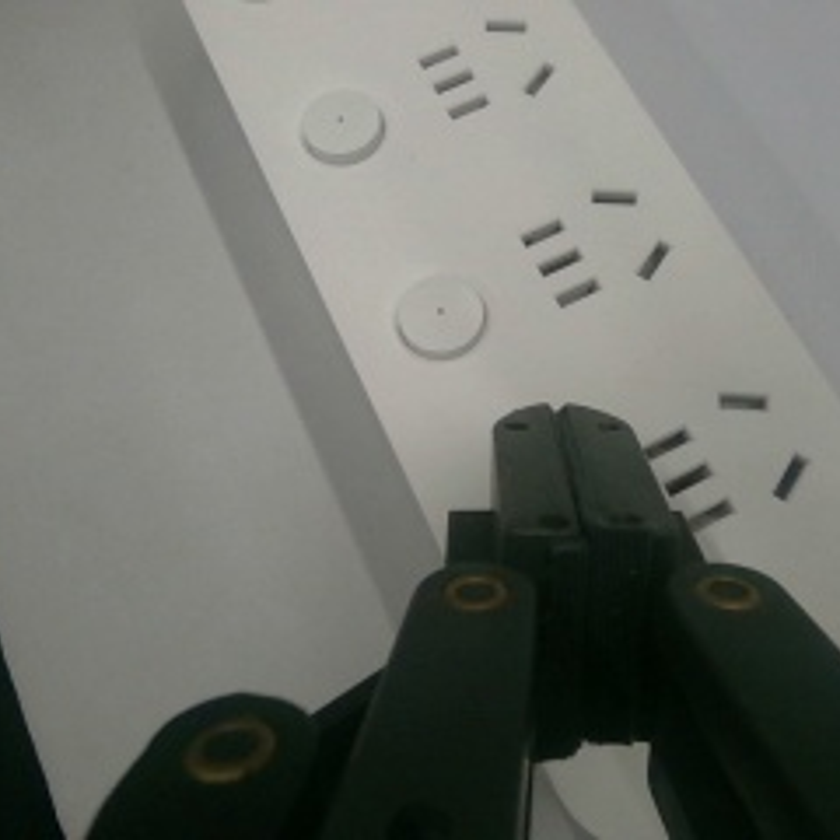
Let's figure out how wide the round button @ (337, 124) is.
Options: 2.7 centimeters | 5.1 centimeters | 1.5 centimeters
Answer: 1.5 centimeters
